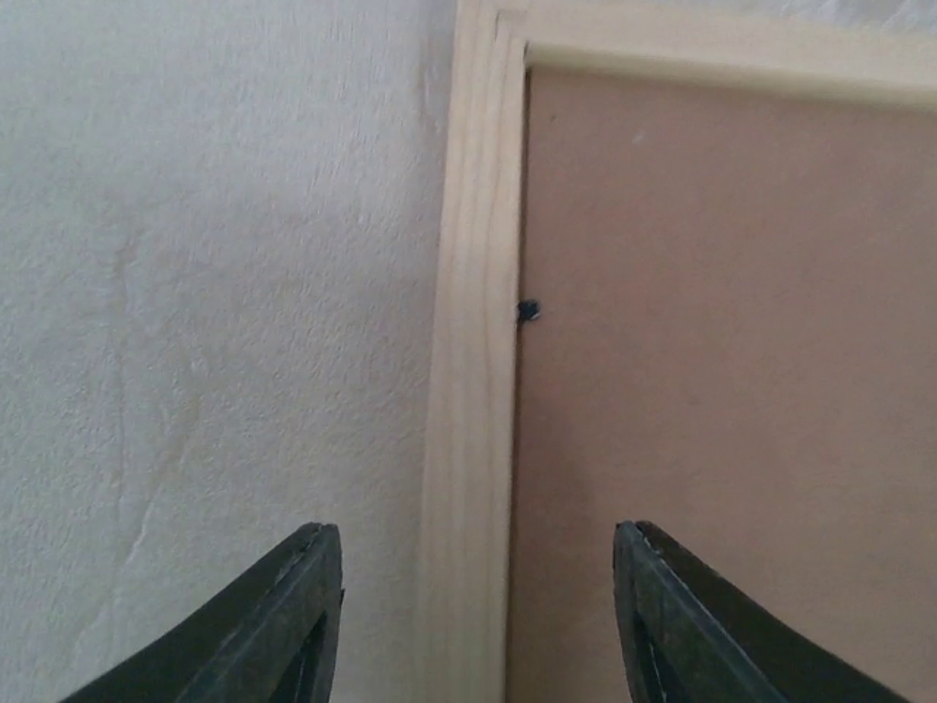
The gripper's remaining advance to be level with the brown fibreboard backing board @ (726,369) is 4 centimetres.
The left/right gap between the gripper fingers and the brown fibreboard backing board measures 5 centimetres right.
